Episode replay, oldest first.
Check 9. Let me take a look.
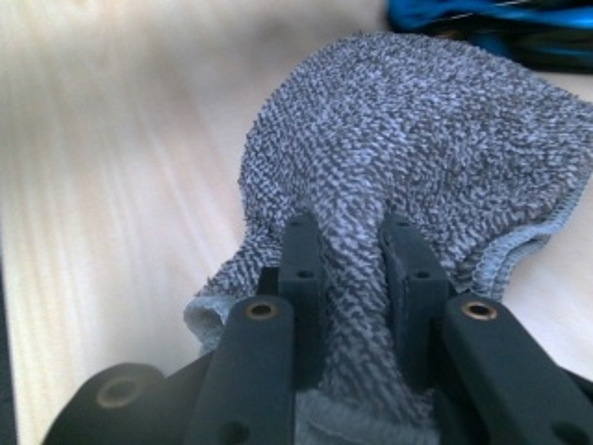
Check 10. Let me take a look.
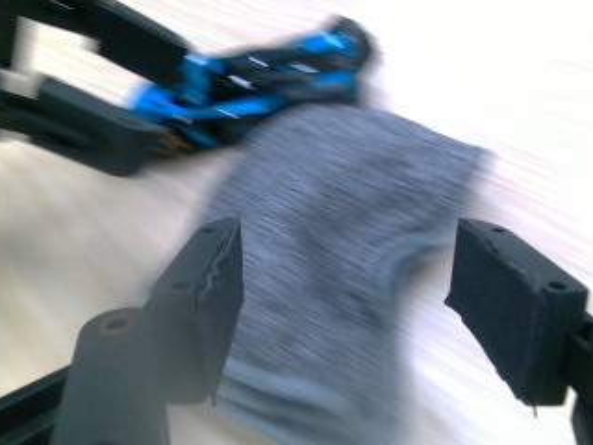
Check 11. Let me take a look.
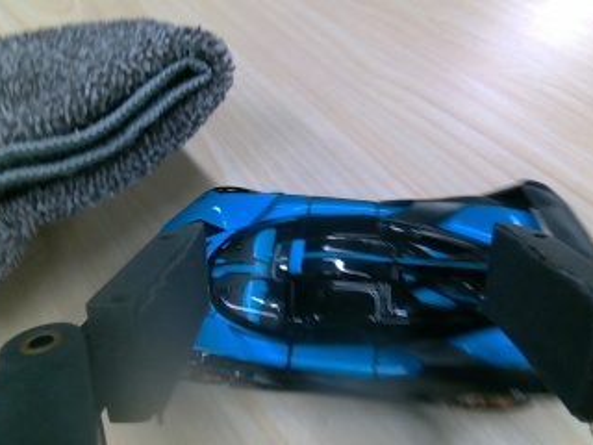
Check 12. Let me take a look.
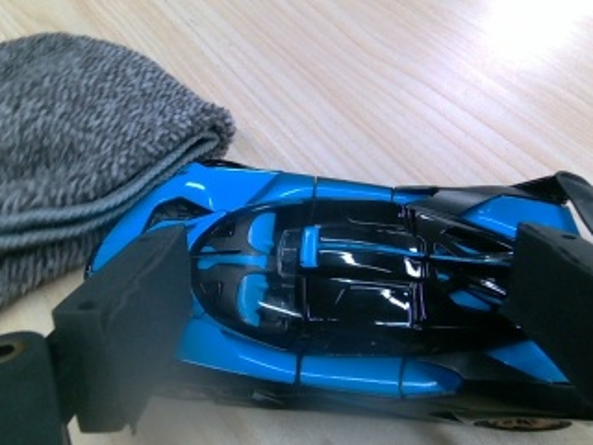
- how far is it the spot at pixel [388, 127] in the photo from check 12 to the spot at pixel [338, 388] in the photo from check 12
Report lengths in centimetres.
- 11.7cm
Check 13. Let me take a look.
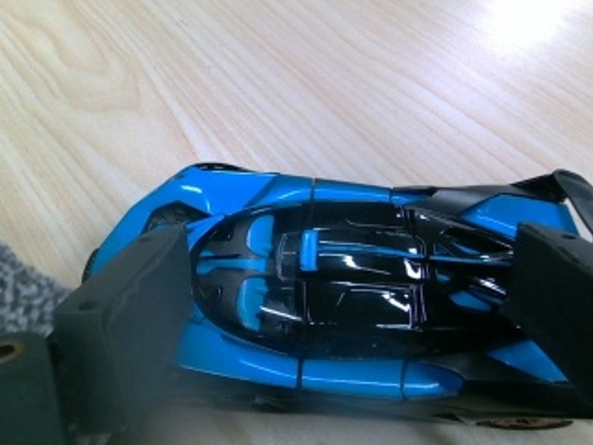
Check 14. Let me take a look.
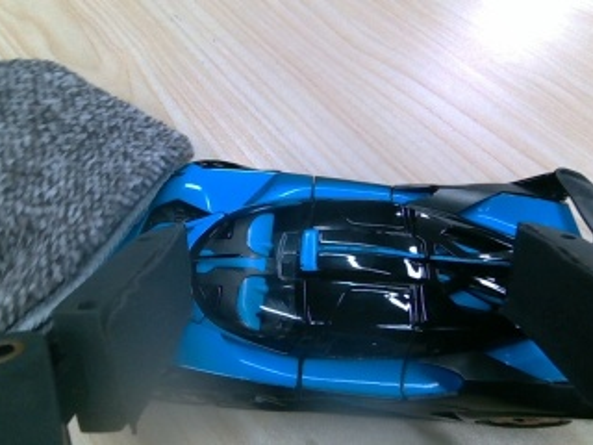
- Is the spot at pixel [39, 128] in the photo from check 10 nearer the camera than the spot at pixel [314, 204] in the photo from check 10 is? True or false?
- True
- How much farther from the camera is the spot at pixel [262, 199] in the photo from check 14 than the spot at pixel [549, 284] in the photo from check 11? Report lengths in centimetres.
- 4.7cm
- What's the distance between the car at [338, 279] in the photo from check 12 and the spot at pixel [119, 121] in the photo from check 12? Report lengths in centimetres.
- 8.5cm
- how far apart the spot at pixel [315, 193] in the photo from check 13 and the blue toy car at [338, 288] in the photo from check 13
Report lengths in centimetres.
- 3.5cm
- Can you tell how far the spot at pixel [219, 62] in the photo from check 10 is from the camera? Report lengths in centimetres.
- 22.5cm
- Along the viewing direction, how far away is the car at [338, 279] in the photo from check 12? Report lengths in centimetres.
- 9.7cm
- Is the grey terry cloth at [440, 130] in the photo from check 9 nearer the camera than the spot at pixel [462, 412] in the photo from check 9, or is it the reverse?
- The spot at pixel [462, 412] in the photo from check 9
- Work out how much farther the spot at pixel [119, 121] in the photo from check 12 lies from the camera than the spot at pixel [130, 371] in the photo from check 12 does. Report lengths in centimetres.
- 6.0cm
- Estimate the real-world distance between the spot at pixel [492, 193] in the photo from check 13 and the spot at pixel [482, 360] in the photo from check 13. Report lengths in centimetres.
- 5.0cm
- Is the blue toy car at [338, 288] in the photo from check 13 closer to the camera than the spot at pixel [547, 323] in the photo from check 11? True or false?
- False
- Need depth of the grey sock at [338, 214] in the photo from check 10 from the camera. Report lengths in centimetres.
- 15.4cm
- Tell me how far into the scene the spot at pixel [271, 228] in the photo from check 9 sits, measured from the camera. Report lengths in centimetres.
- 11.3cm
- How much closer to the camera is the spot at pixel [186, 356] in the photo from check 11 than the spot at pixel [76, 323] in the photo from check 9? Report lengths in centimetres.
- 8.0cm
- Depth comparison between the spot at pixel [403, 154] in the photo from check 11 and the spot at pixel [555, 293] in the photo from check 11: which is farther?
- The spot at pixel [403, 154] in the photo from check 11
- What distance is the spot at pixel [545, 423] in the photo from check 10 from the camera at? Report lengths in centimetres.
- 12.6cm
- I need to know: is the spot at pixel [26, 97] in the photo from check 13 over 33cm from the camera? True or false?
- False
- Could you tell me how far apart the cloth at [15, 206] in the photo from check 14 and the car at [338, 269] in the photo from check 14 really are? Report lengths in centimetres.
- 8.1cm
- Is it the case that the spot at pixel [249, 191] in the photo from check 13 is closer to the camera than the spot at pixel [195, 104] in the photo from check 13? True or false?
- True
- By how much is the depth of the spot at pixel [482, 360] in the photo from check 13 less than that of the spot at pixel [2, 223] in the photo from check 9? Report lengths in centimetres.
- 10.6cm
